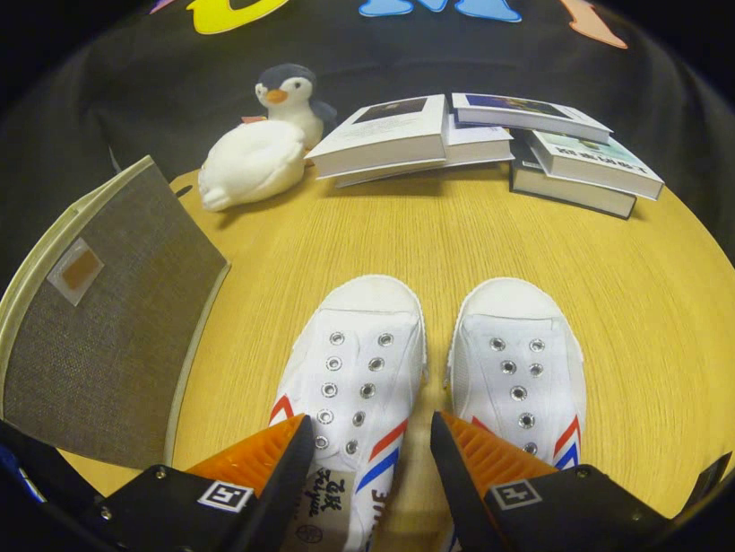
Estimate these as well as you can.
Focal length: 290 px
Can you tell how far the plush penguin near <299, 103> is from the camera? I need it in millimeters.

About 392 millimeters.

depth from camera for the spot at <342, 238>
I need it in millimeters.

About 301 millimeters from the camera.

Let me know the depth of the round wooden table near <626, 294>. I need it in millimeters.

Roughly 186 millimeters from the viewpoint.

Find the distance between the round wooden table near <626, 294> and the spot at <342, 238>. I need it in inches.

Just about 11.2 inches.

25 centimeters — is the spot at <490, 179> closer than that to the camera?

No

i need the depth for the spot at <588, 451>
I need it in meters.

The camera is 0.116 meters from the spot at <588, 451>.

